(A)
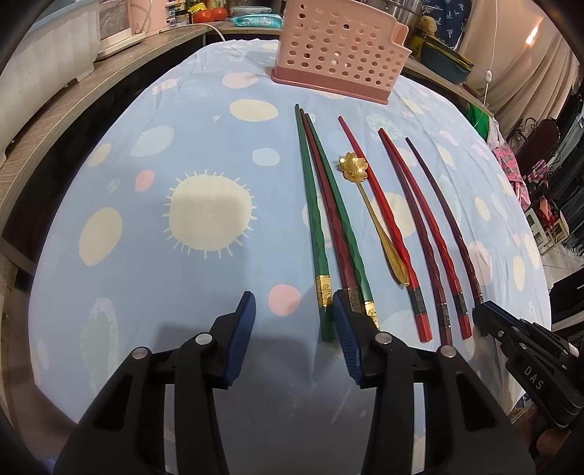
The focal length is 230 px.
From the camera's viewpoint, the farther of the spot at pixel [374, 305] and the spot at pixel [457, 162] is the spot at pixel [457, 162].
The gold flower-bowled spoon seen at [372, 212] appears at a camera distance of 6.7 inches.
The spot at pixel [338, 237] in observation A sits 5.9 inches from the camera.
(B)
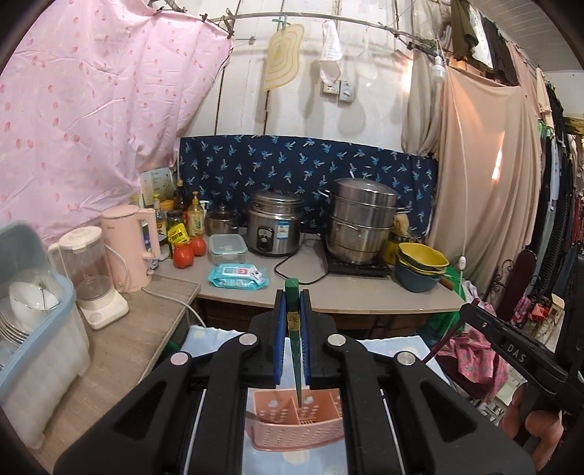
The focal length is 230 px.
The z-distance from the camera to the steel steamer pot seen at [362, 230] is 32.3 inches.
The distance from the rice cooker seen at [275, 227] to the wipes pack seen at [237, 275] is 10.6 inches.
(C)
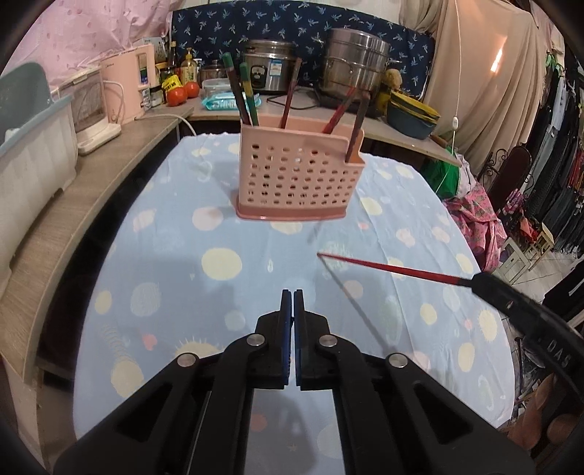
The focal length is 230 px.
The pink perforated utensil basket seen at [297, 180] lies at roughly 11.8 inches from the camera.
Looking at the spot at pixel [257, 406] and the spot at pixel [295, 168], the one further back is the spot at pixel [295, 168].
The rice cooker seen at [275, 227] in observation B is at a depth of 35.4 inches.
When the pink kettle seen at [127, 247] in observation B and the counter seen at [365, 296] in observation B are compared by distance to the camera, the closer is the pink kettle.
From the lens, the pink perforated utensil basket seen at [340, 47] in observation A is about 8.1 inches away.
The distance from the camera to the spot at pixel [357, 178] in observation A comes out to 7.1 inches.
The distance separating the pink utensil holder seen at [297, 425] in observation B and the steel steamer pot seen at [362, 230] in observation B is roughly 27.9 inches.
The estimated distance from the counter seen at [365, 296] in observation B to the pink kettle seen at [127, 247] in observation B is 30.9 inches.
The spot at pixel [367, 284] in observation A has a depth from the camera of 5.3 inches.
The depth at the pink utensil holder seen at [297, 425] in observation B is 8.6 inches.
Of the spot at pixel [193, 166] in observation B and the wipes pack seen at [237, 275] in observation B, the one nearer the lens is the wipes pack seen at [237, 275] in observation B.
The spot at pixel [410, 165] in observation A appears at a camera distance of 8.3 inches.
